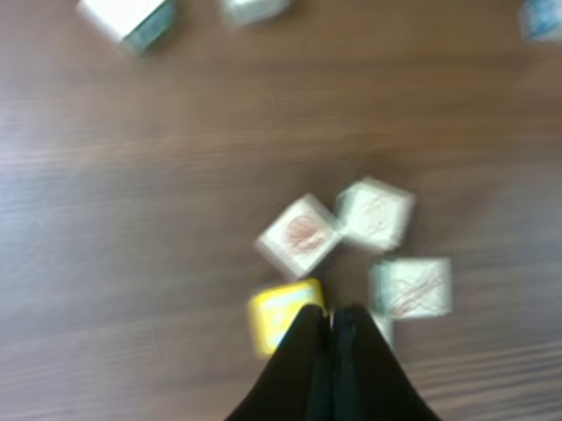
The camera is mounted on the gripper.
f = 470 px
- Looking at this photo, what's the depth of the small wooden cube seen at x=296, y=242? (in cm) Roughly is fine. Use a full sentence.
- The range from the camera to the small wooden cube seen at x=296, y=242 is 24 cm.
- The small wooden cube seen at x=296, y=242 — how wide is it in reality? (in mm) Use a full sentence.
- Side to side, the width of the small wooden cube seen at x=296, y=242 is about 31 mm.
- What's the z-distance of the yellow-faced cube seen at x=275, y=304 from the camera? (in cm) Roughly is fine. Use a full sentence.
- The yellow-faced cube seen at x=275, y=304 appears at a camera distance of 23 cm.
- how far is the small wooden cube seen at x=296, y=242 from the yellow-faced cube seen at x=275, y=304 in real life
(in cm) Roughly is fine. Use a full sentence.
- The segment joining the yellow-faced cube seen at x=275, y=304 and the small wooden cube seen at x=296, y=242 has a length of 3 cm.
